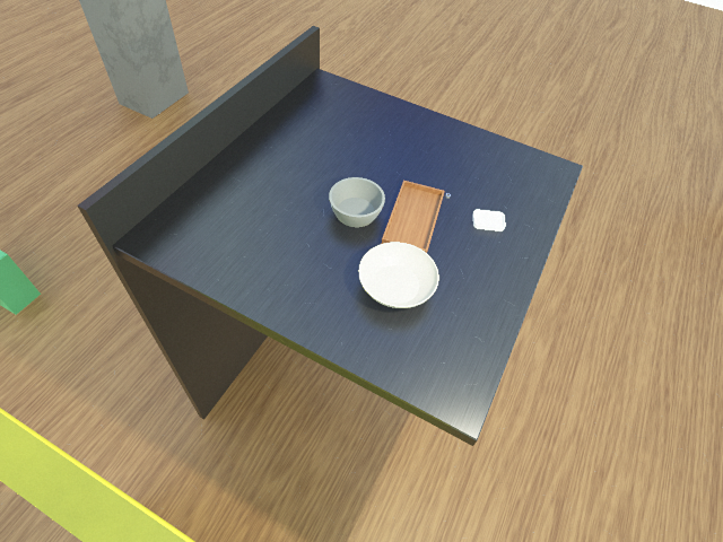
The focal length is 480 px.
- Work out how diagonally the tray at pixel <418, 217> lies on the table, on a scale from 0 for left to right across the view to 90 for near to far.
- 73°
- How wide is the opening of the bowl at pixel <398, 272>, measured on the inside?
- 0.14 m
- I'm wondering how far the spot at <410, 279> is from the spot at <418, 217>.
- 0.17 m
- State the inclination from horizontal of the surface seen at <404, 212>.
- 0°
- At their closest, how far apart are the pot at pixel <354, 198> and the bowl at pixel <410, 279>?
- 0.07 m
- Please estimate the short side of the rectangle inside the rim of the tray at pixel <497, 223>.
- 0.04 m
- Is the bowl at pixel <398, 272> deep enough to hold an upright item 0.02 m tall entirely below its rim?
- yep
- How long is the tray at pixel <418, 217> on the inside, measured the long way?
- 0.17 m
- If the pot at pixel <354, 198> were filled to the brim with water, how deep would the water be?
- 0.04 m
